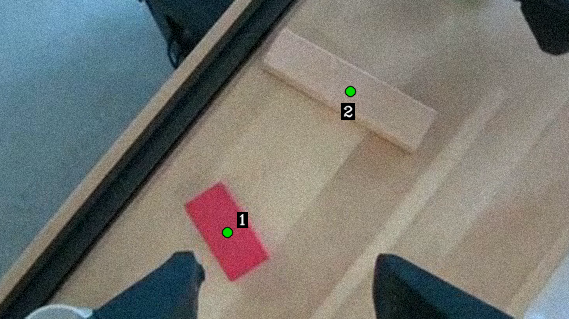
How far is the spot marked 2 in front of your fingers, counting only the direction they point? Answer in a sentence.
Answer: Only counting the approach direction, the spot marked 2 is forward of the fingertip plane by 25.4 cm.
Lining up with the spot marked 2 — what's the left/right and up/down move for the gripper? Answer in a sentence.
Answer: The end effector points straight at the spot marked 2 after shifting 6.5 cm right and 0.2 cm up.
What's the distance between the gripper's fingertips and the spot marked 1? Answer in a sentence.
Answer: The gap between the jaw tips and the spot marked 1 is about 23.0 cm.
